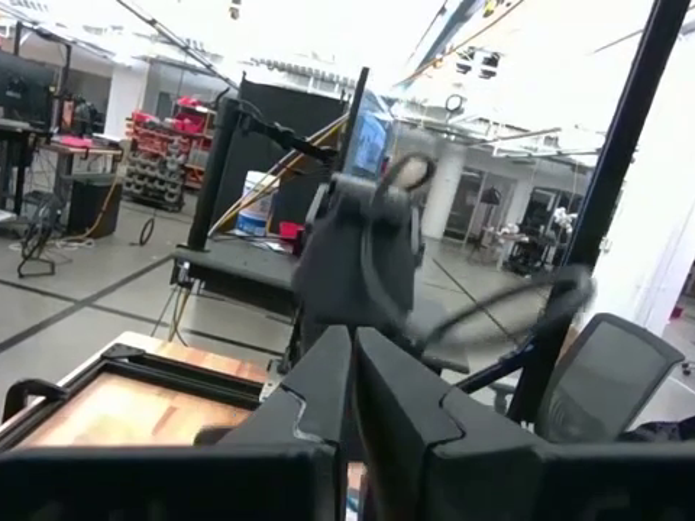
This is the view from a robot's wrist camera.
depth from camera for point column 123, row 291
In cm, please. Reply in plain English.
Relative to the camera, point column 123, row 291 sits at a depth of 259.6 cm.
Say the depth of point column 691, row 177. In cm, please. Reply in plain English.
Point column 691, row 177 is at a depth of 331.6 cm.
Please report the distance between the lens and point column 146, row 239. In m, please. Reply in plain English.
The range from the camera to point column 146, row 239 is 3.444 m.
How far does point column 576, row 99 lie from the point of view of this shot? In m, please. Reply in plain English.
Point column 576, row 99 has a depth from the camera of 3.881 m.
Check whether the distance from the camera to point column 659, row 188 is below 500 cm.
yes
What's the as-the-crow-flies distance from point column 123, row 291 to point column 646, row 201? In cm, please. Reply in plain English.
distance from point column 123, row 291 to point column 646, row 201 is roughly 365.6 cm
